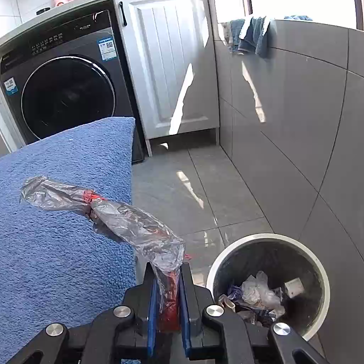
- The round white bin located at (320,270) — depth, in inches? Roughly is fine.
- Approximately 13 inches.
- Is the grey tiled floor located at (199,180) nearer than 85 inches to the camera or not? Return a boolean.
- True
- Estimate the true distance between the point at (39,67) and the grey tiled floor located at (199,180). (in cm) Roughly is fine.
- Approximately 92 centimeters.
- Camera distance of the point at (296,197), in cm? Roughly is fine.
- Approximately 56 centimeters.
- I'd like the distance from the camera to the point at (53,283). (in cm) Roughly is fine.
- Approximately 17 centimeters.
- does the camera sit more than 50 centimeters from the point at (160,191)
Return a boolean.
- True
